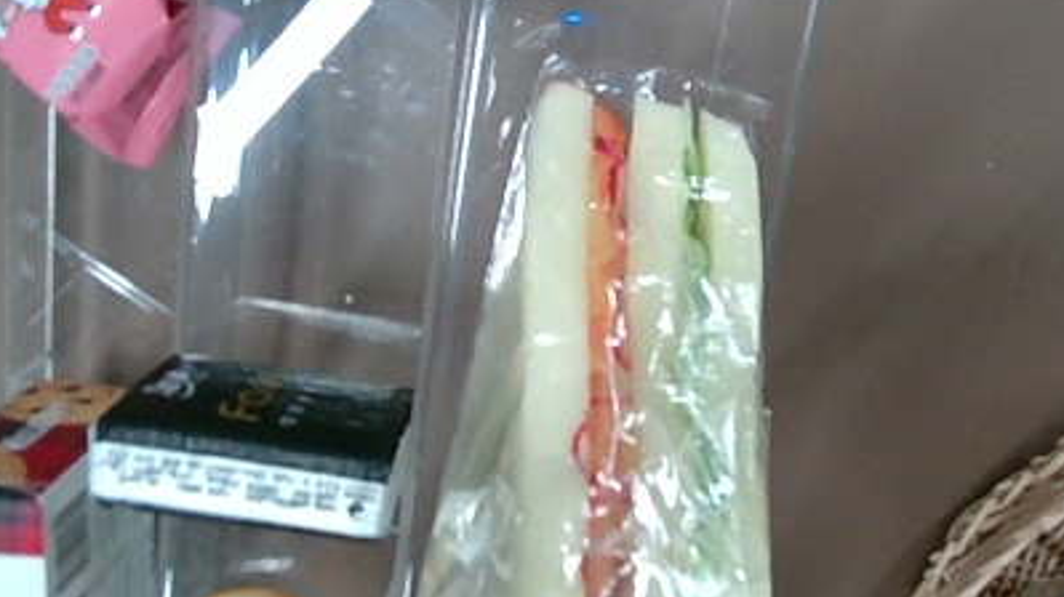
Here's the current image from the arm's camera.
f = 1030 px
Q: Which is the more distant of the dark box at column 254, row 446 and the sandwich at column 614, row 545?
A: the dark box
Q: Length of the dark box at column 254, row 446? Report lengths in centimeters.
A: 7.4cm
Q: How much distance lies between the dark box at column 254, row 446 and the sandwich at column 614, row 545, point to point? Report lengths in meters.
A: 0.128m
